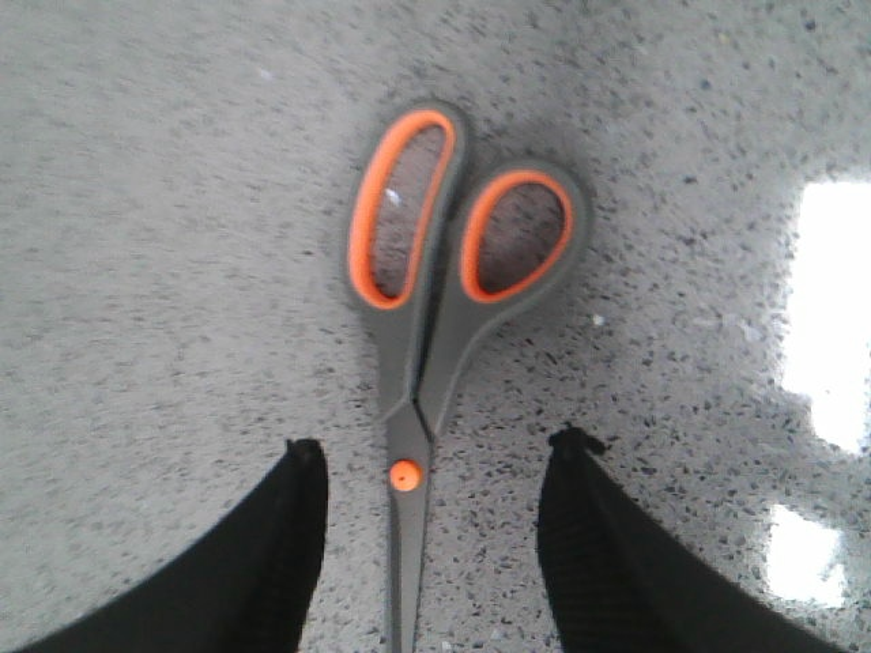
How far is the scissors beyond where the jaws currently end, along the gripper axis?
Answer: Approximately 10.4 cm
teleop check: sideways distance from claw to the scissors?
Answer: Left: 0.1 cm
